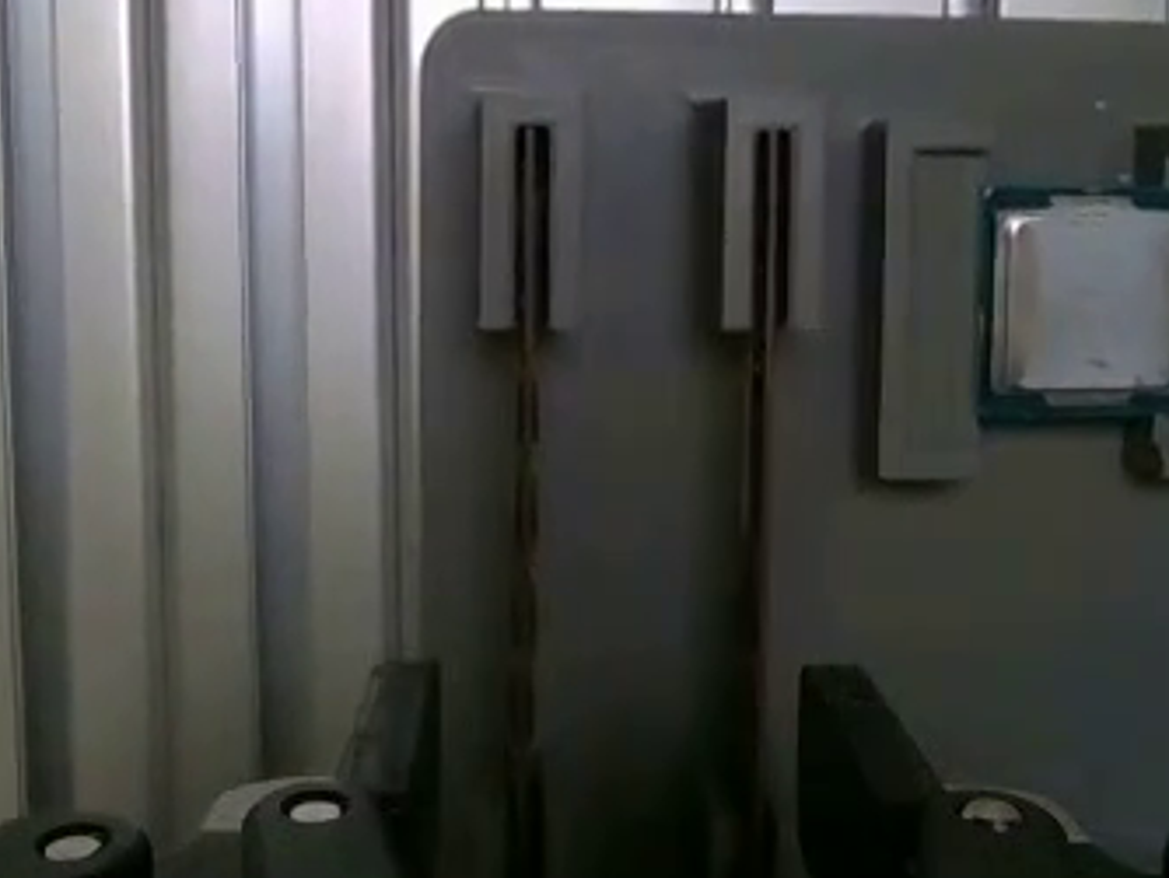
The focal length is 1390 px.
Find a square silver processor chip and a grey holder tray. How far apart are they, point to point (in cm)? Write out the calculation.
Square silver processor chip: pixel (1093, 267), depth ≈ 21.8 cm
Grey holder tray: pixel (1107, 617), depth ≈ 23.4 cm
Gap in the image plane ≈ 6.0 cm
Depth gap = 23.4 - 21.8 = 1.6 cm
Straight-line distance = sqrt(gap in the image plane^2 + depth gap^2) = sqrt(6.0^2 + 1.6^2) = 6.2 cm
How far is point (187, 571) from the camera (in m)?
0.233
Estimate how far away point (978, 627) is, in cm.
23.3
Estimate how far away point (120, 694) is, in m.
0.234
